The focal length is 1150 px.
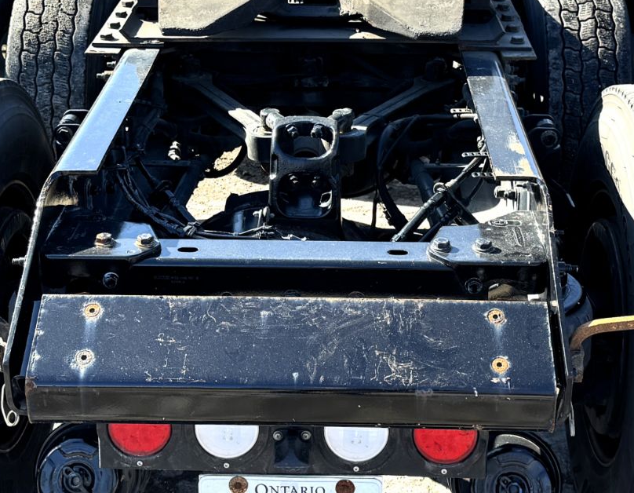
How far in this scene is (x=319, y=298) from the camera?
2.23 metres

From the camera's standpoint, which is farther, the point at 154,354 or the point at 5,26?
the point at 5,26

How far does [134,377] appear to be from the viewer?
211 cm

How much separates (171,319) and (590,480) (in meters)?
1.18

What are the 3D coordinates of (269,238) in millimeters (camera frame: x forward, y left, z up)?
(2714, 112, 21)

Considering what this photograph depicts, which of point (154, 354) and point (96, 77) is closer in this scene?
point (154, 354)

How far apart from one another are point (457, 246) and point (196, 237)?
2.01ft

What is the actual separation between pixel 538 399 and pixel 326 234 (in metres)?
0.80

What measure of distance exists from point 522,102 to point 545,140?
0.85 m

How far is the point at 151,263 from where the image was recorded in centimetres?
231

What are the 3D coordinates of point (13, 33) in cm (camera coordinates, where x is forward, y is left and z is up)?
(401, 108, 76)

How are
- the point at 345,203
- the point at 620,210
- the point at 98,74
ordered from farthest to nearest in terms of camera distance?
the point at 345,203
the point at 98,74
the point at 620,210

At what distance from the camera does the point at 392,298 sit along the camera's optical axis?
2.26 m

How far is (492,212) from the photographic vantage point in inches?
102

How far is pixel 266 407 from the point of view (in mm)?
2125

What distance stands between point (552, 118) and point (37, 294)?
210 centimetres

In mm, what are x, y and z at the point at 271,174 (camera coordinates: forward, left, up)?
(2790, 112, 175)

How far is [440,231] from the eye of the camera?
2.39 meters

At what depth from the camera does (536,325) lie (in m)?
2.19

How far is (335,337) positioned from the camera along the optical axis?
2.15 m

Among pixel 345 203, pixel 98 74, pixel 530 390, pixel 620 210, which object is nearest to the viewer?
pixel 530 390

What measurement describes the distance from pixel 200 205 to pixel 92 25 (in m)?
0.92

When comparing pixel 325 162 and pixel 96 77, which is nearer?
pixel 325 162
